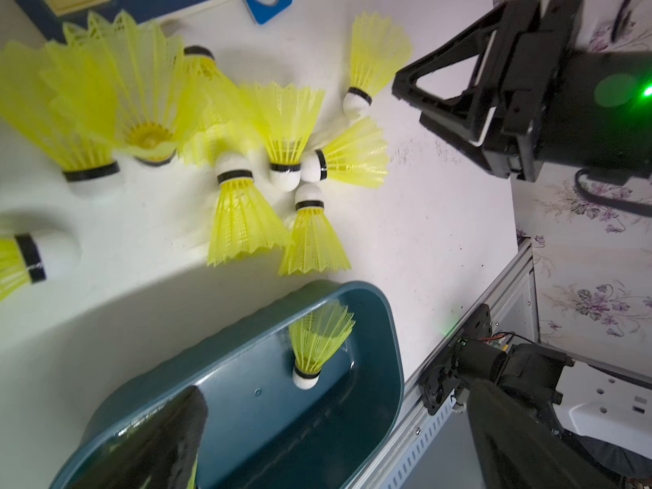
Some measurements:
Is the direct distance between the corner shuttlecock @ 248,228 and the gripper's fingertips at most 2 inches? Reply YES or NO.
NO
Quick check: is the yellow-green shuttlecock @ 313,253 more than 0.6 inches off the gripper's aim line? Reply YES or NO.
YES
